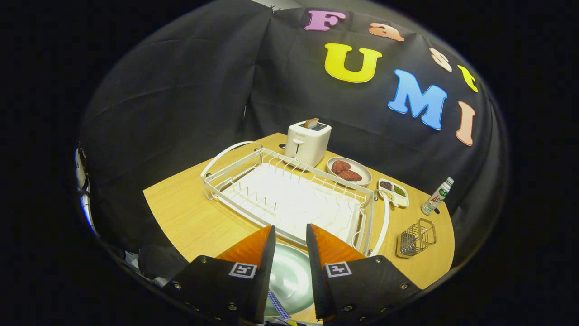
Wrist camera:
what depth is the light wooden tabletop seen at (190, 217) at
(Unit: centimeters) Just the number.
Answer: 28
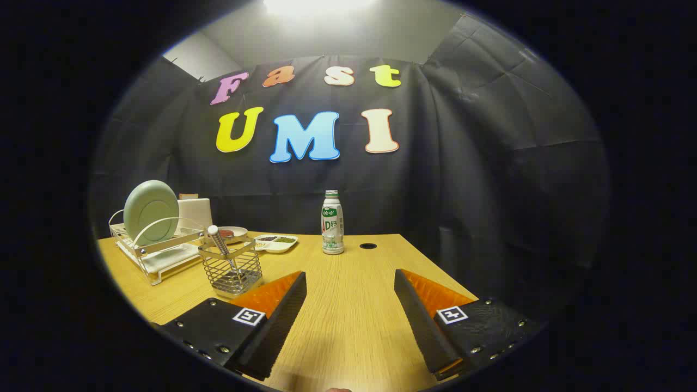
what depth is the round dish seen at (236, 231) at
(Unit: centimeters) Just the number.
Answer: 63
